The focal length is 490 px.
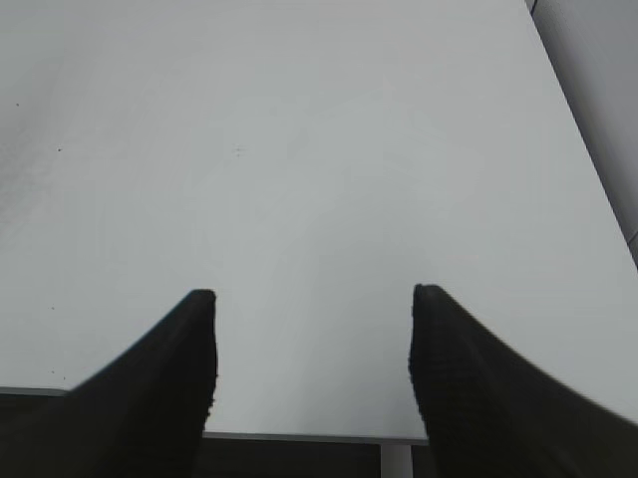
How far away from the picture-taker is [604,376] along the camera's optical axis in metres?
0.332

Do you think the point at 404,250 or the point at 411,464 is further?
the point at 404,250

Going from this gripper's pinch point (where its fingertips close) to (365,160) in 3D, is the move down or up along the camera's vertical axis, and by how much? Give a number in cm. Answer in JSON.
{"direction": "up", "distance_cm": 8.1}

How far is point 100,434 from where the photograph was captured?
0.211 feet

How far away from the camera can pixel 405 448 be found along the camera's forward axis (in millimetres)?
314

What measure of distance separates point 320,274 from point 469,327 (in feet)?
0.939

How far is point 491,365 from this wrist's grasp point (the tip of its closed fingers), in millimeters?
49

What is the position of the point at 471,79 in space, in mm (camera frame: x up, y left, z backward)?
(150, -158, -519)

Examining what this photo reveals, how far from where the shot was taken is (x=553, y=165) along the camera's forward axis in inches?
17.55

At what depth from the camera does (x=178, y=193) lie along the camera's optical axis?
43.1 cm

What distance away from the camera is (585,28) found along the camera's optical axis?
0.537 m

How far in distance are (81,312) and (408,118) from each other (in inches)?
13.22

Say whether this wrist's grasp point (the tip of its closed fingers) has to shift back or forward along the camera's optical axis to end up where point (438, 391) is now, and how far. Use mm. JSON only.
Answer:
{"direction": "back", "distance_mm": 22}

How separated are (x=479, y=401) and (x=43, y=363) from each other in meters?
0.346

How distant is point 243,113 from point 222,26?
0.521 ft

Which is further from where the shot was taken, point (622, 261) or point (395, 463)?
point (622, 261)

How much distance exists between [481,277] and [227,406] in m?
0.208

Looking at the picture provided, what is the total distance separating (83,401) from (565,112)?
518mm

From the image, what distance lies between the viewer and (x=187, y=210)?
419 mm

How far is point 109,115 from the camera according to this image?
0.494m

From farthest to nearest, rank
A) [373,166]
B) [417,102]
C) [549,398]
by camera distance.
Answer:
1. [417,102]
2. [373,166]
3. [549,398]

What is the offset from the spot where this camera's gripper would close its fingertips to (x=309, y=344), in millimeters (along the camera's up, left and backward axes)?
(-61, 7, -224)

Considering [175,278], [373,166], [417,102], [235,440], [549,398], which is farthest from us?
[417,102]

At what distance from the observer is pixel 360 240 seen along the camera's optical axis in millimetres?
398

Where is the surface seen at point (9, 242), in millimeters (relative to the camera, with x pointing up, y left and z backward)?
(-17, 253, -400)

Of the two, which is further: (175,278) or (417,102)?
(417,102)

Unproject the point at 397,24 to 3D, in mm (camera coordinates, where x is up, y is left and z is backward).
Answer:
(232, -89, -580)
